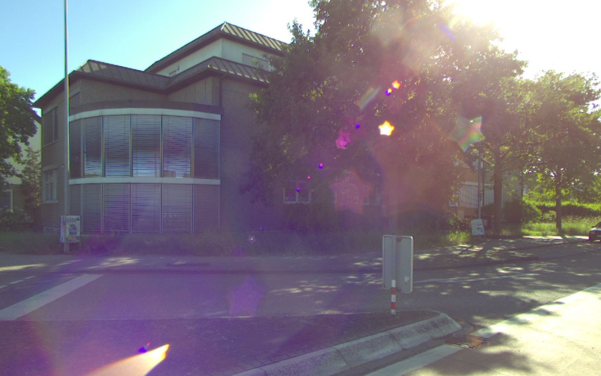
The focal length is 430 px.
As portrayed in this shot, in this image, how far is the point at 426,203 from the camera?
23335 millimetres

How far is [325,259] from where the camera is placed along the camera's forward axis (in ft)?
44.1

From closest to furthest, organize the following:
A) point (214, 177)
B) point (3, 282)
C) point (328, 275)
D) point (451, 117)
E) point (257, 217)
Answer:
point (3, 282) < point (328, 275) < point (451, 117) < point (214, 177) < point (257, 217)

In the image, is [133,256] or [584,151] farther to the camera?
[584,151]

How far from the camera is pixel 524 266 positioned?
13.8 meters

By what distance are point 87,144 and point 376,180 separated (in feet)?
57.4

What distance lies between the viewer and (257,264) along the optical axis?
11973 millimetres

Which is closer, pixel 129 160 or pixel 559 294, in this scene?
pixel 559 294

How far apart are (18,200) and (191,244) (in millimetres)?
22728

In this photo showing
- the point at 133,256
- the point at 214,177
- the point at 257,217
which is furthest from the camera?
the point at 257,217

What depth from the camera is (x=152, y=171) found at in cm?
2081

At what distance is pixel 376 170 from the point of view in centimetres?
2848

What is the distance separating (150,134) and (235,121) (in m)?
4.87

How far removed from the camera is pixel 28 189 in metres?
30.0

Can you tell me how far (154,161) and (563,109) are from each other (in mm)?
22698

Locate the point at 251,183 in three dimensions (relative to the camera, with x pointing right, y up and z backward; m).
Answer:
(-2.42, 0.22, -21.31)

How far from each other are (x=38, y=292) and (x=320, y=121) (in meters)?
10.9

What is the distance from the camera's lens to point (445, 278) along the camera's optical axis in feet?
35.7

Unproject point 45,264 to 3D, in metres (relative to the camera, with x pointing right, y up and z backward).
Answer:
(-6.80, -1.97, -11.03)

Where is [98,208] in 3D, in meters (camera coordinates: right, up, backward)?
(-10.09, -0.99, -20.91)

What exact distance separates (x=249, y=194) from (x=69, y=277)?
15.0m

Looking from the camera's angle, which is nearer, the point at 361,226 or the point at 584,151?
the point at 361,226

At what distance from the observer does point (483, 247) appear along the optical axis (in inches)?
739
